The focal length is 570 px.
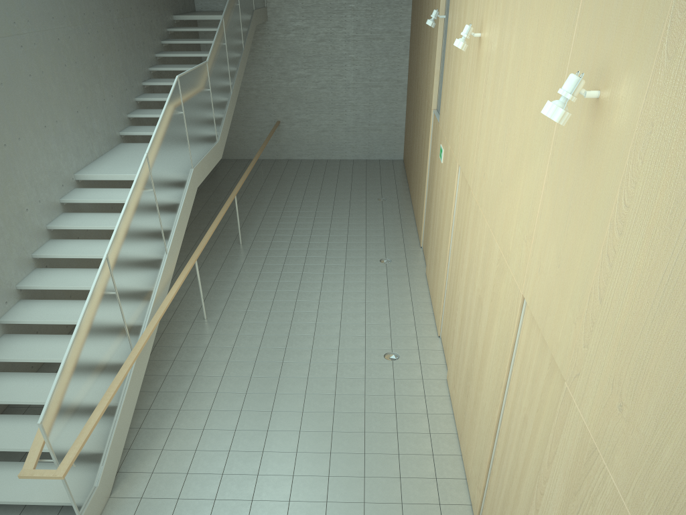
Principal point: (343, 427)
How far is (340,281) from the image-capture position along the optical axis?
845cm

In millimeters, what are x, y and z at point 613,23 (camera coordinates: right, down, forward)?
(1056, -1576, 2217)

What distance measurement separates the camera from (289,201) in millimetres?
11520

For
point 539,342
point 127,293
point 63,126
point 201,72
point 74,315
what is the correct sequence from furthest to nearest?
point 201,72, point 63,126, point 74,315, point 127,293, point 539,342

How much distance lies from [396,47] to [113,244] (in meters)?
10.8

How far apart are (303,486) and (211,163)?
17.9 ft

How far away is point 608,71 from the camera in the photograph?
7.41 ft

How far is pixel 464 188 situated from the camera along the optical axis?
562cm

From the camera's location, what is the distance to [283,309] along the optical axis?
7.76 m

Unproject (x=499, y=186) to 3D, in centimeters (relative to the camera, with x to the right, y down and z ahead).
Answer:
(111, -172, 405)

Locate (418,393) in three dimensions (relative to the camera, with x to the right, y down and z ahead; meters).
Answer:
(0.82, -0.38, 6.18)

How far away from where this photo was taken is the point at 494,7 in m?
4.32

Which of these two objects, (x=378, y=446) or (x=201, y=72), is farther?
(x=201, y=72)

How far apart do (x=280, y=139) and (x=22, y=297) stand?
31.9ft

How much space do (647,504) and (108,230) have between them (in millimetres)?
8457

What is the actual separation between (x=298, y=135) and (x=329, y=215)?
4.42 metres

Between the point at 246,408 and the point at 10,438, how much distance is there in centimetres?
217

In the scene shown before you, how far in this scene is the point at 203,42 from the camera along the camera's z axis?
1034 centimetres

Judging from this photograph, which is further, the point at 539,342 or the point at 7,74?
the point at 7,74

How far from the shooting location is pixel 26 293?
634 centimetres

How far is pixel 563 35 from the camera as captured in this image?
9.15 feet

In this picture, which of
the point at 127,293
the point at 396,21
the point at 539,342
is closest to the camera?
the point at 539,342

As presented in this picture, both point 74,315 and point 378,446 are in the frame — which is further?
point 74,315
